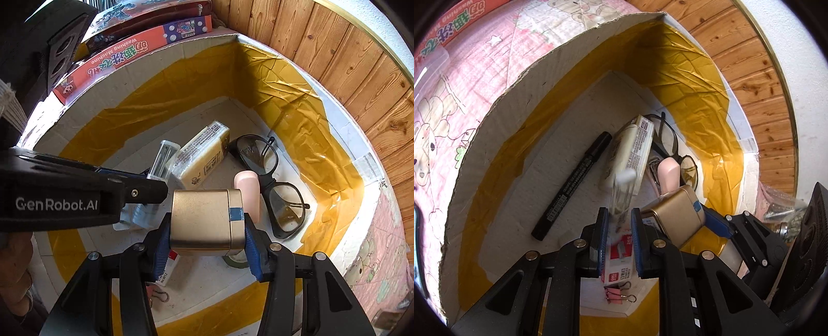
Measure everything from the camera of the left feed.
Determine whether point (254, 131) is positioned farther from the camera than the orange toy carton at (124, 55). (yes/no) No
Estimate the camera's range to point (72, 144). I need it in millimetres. 123 millimetres
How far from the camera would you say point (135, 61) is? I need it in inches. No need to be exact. 4 inches
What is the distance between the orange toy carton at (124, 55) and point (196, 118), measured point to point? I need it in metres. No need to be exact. 0.29 metres
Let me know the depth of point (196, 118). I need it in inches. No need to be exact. 9 inches
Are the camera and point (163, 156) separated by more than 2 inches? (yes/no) Yes
